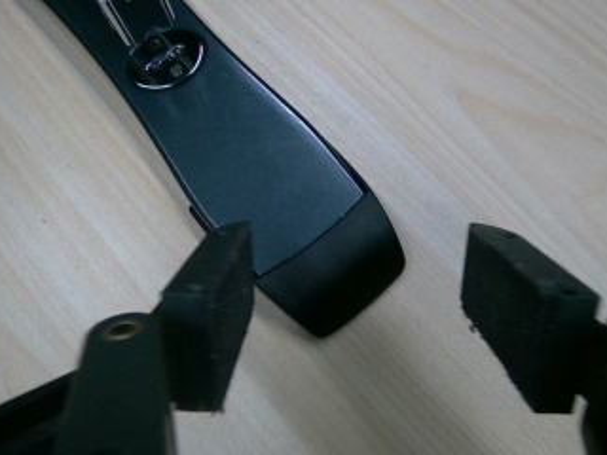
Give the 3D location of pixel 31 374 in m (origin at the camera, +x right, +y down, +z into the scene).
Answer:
(-0.085, 0.046, 0.133)

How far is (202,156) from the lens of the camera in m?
0.136

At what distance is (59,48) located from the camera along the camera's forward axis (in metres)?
0.167

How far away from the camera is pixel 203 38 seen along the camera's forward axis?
14.9 centimetres

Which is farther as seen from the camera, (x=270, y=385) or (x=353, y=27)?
(x=353, y=27)

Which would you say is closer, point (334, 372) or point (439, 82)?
point (334, 372)

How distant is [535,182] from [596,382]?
9.8 cm

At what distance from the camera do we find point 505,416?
0.400ft

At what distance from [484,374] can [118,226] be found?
13.0 cm

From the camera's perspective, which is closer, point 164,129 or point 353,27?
point 164,129

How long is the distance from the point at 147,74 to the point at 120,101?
0.86 inches

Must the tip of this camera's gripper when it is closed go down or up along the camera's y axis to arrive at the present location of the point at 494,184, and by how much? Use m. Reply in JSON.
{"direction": "up", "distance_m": 0.022}

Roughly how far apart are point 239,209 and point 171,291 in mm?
63

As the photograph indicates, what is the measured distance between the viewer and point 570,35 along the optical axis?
161mm

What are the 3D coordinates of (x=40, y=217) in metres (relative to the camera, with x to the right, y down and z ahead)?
(-0.091, -0.004, 0.147)

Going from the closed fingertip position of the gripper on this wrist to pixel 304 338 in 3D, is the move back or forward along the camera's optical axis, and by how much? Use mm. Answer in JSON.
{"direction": "forward", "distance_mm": 20}

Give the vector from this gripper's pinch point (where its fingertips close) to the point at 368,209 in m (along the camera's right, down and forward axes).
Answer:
(0.006, -0.012, 0.015)

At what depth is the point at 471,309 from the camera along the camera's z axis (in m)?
0.087

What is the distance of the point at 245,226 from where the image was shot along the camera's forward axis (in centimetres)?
9.3

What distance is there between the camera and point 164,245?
0.142m

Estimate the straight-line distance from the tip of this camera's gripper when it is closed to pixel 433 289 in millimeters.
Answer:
38

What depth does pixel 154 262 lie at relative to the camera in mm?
141

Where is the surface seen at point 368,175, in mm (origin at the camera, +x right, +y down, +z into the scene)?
(24, -19, 146)

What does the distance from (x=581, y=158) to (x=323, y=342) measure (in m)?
0.114

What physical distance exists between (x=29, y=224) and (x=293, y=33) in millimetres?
120
